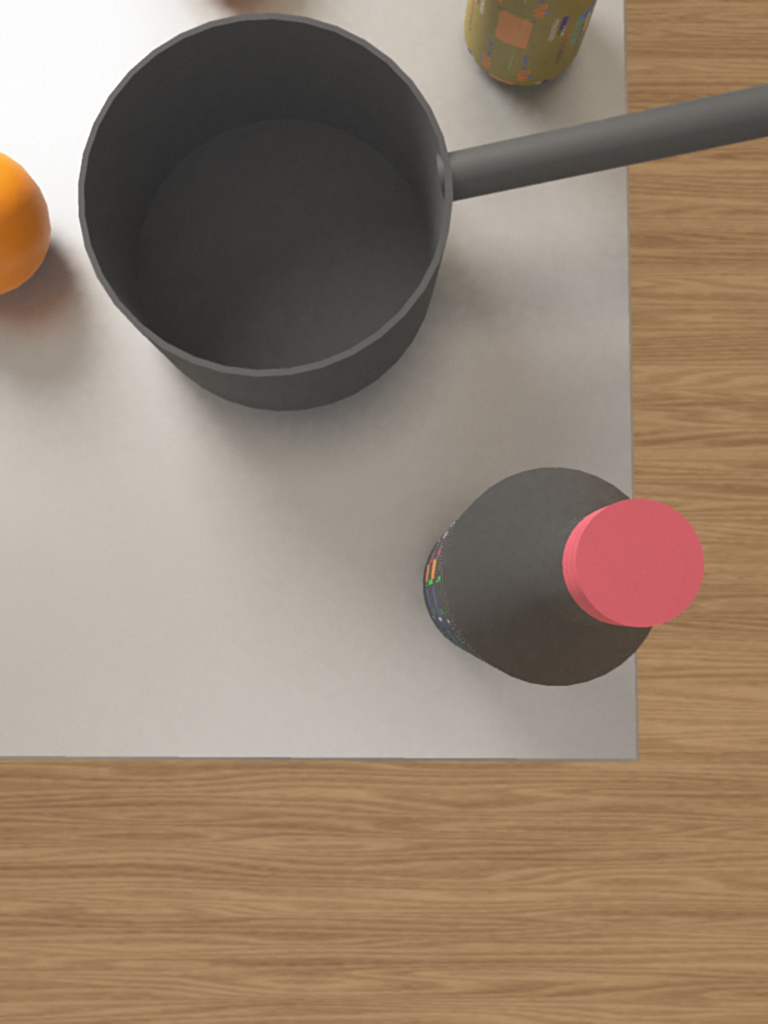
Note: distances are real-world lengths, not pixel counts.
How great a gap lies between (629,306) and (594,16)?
16.6 centimetres

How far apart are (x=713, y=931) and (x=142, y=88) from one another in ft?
3.382

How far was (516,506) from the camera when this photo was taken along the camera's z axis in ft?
1.072

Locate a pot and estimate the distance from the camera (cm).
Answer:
(311, 199), 54.9 cm

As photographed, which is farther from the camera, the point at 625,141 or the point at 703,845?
the point at 703,845

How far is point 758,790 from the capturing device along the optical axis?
1.121m

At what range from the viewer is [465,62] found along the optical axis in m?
0.561

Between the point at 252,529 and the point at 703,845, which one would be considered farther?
the point at 703,845

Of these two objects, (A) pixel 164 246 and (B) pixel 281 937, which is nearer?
(A) pixel 164 246

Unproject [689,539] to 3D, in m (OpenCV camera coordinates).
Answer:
(0.071, 0.006, 0.236)

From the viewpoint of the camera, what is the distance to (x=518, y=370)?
54.5 centimetres

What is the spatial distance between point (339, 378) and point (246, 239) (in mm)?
116

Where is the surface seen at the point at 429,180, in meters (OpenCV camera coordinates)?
(0.023, -0.166, 0.504)

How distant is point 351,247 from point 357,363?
0.105m

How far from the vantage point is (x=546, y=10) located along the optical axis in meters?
0.483

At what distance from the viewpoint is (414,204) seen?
54.9 cm

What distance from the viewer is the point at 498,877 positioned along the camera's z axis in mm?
1112

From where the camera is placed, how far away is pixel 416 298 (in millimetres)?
451
